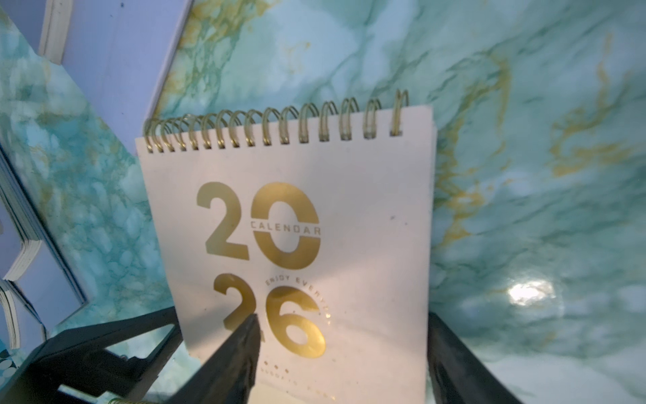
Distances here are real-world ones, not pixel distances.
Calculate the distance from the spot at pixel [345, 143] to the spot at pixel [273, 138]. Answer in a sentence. The spot at pixel [273, 138] lies at a distance from the spot at pixel [345, 143] of about 0.032 m.
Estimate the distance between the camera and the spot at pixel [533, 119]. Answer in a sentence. The scene depth at the spot at pixel [533, 119] is 0.067 m.
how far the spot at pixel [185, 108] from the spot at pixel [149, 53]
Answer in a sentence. The spot at pixel [185, 108] and the spot at pixel [149, 53] sit about 0.032 m from each other.
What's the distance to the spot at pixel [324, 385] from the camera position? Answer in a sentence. The camera sees the spot at pixel [324, 385] at a depth of 0.116 m.
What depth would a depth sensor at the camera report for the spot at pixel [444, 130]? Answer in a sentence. The scene depth at the spot at pixel [444, 130] is 0.077 m.
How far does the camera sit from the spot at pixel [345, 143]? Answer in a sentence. The camera is separated from the spot at pixel [345, 143] by 0.084 m.
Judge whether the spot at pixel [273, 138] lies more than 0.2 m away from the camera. no
